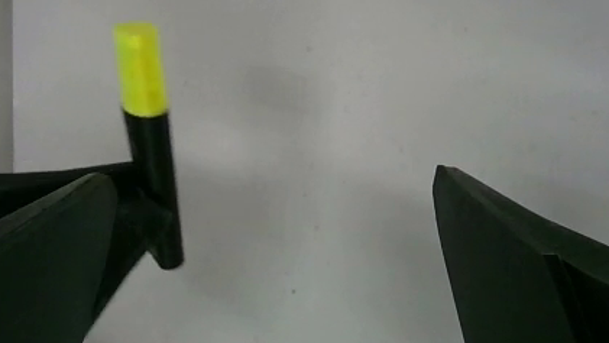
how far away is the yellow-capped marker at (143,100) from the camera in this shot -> Roughly 21.2 cm.
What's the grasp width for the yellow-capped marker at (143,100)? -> I'd put it at 1.6 cm.
